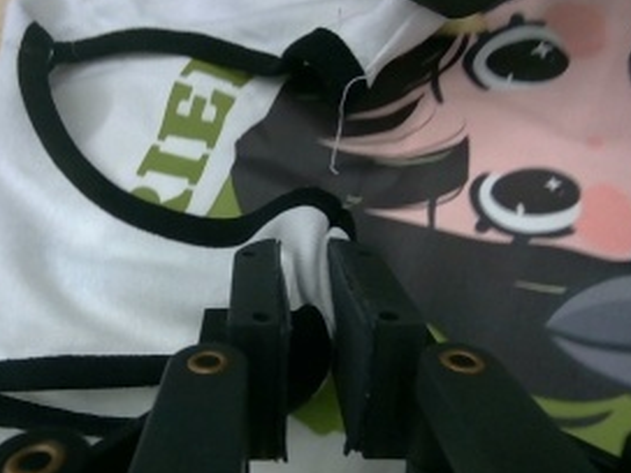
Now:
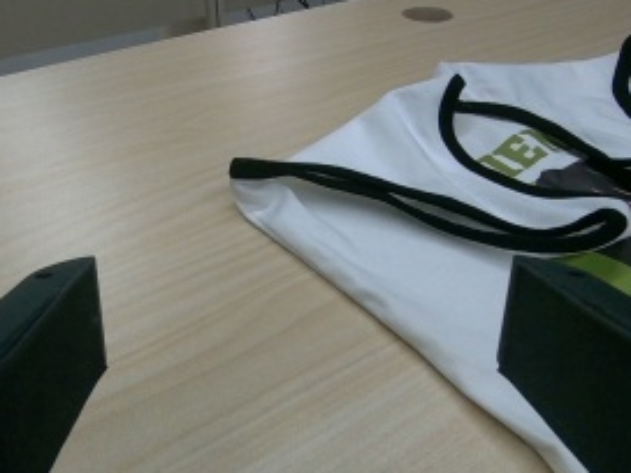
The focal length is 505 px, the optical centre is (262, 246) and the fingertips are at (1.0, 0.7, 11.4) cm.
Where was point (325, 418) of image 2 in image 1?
out of view
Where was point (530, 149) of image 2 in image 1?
[206, 101]
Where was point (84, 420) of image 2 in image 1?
out of view
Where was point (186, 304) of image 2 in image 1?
out of view
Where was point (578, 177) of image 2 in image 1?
[292, 122]
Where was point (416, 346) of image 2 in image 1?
out of view
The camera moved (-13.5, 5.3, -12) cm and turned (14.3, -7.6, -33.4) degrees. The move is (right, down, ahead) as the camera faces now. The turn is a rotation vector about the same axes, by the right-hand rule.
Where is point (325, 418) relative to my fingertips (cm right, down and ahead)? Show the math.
In image 1: out of view, so can't triangulate
Depth by eye ≈ 17.3 cm
Right of the camera = (x - centre x) · depth / focal length = (325 - 262) · 17.3 / 505 = 2.2 cm
Down from the camera = (y - centre y) · depth / focal length = (418 - 246) · 17.3 / 505 = 5.9 cm
Offset = (right, down, depth) - fingertips = (2.2, 5.9, 17.3) - (1.0, 0.7, 11.4) = (1.2, 5.2, 5.9) cm
Is that point where the fingertips would close? no
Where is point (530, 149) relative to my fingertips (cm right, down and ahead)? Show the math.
In image 1: (206, 101)
Lens distortion: small
With the camera's turn undone = (206, 101) rotated by (-14.3, 7.6, 33.4) degrees = (321, 236)
Parallax in x = 321 - 530 = -209 px
Pixels from centre = 321 - 262 = 59 px
Depth = (focal length · move right - pixels from centre · move ahead) / parallax = (505 · (-13.5) - 59 · (-12)) / (-209) = (-6817.5 - (-708)) / (-209) = -6109.5 / (-209) = 29.2 cm
Right of the camera = (x - centre x) · depth / focal length = (530 - 262) · 29.2 / 505 = 15.5 cm
Down from the camera = (y - centre y) · depth / focal length = (149 - 246) · 29.2 / 505 = -5.6 cm
Offset = (right, down, depth) - fingertips = (15.5, -5.6, 29.2) - (1.0, 0.7, 11.4) = (14.5, -6.3, 17.8) cm
Is that point where the fingertips would close? no
